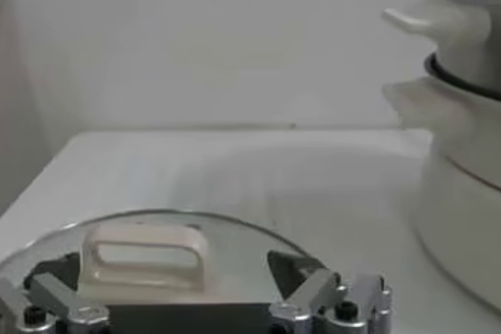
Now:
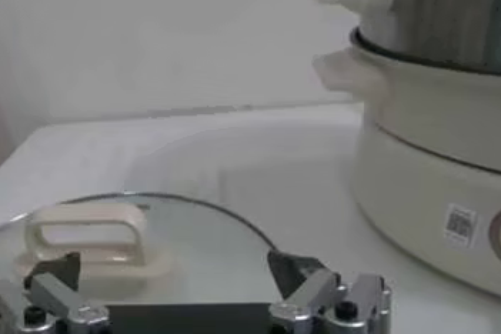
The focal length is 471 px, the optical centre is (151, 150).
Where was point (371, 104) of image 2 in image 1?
[444, 137]
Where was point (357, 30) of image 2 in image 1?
[433, 59]
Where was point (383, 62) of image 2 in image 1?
[465, 96]
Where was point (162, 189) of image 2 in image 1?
[209, 207]
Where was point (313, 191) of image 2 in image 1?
[369, 222]
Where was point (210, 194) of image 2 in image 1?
[260, 217]
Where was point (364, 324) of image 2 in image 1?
on the gripper
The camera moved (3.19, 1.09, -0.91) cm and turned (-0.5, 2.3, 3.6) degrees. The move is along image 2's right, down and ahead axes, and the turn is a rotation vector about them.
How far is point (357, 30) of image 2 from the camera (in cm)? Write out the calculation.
Match in image 1: (433, 59)
Lens distortion: small
Without the rotation = (433, 59) rotated by (0.5, -2.3, -3.6) degrees = (402, 40)
Shift in x = 402 - 357 = 45 px
Pixels from centre = 402 - 151 = 251 px
Depth = (focal length · move right - pixels from centre · move ahead) / shift = (471 · 3.19 - 251 · (-0.91)) / 45 = (1502.49 - (-228.41)) / 45 = 1730.9 / 45 = 38.5 cm
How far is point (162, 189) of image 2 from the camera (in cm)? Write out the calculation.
Match in image 1: (209, 207)
Lens distortion: small
Without the rotation = (209, 207) rotated by (0.5, -2.3, -3.6) degrees = (193, 199)
Shift in x = 193 - 162 = 31 px
Pixels from centre = 193 - 151 = 42 px
Depth = (focal length · move right - pixels from centre · move ahead) / shift = (471 · 3.19 - 42 · (-0.91)) / 31 = (1502.49 - (-38.22)) / 31 = 1540.71 / 31 = 49.7 cm
